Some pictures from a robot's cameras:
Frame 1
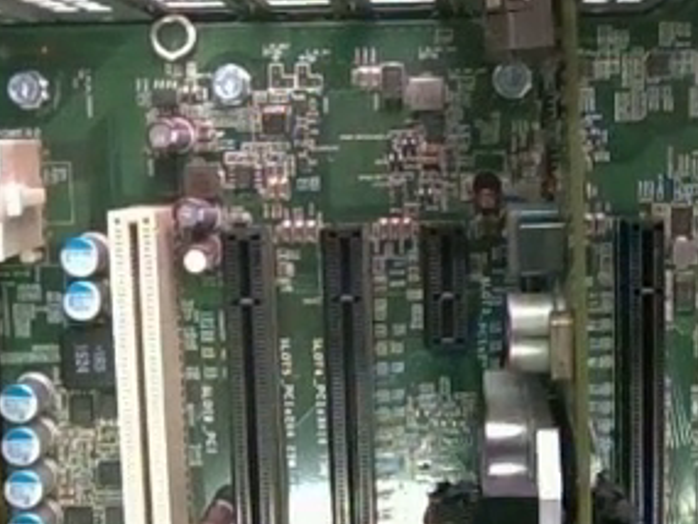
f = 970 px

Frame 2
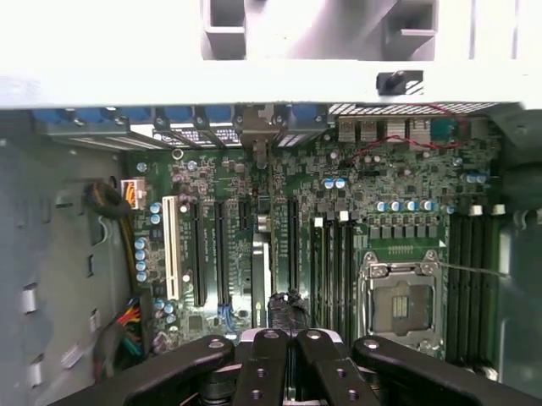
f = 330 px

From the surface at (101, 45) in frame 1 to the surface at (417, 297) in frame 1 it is 8.4 cm.
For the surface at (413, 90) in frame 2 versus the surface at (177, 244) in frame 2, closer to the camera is the surface at (413, 90) in frame 2.
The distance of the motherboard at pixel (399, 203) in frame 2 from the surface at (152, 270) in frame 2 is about 21.9 cm.
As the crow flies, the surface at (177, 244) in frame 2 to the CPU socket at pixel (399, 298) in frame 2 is 20.0 cm.
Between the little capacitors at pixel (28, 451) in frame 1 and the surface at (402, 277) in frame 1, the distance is 8.5 cm.
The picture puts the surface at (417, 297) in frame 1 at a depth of 20.7 cm.
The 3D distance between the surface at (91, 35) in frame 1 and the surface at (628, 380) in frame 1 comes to 13.4 cm.
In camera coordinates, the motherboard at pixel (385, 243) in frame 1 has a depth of 20.6 cm.
